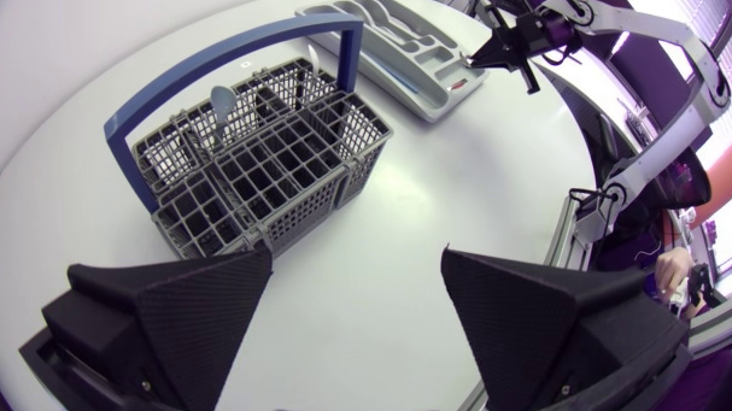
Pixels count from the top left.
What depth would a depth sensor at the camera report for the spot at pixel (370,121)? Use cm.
approx. 25 cm
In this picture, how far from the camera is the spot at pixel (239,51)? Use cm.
approx. 13 cm
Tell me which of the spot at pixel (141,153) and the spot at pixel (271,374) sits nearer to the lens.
the spot at pixel (141,153)
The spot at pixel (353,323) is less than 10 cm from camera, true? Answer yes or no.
no
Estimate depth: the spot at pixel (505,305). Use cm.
approx. 7 cm
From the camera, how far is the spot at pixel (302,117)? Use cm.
approx. 23 cm
